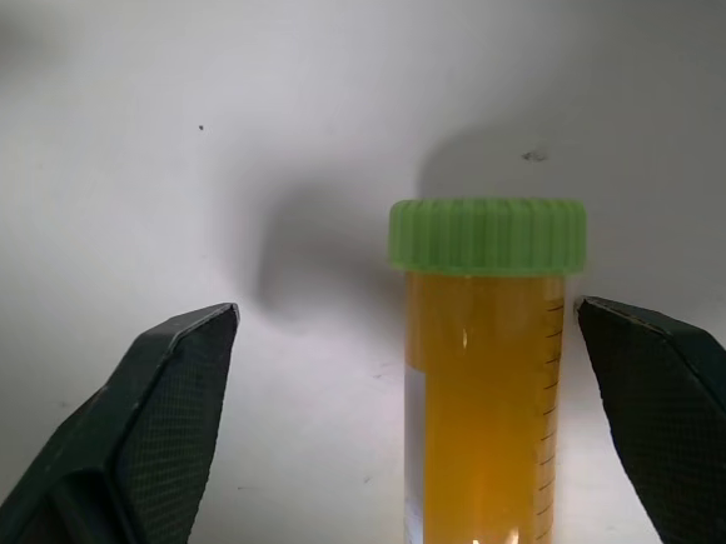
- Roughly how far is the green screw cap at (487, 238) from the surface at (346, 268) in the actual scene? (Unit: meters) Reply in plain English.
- Measured in 3D, the distance from the green screw cap at (487, 238) to the surface at (346, 268) is 0.043 meters.
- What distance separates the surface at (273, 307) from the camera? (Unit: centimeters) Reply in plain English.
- The camera sees the surface at (273, 307) at a depth of 11.9 centimeters.
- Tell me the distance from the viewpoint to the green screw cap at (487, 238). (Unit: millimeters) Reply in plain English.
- Seen from the camera, the green screw cap at (487, 238) lies at a depth of 80 millimeters.
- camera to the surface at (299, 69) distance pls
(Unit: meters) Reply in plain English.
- The distance from the camera to the surface at (299, 69) is 0.112 meters.
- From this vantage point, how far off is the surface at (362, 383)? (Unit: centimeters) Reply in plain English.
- In this image, the depth of the surface at (362, 383) is roughly 11.8 centimeters.
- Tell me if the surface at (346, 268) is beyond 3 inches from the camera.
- yes
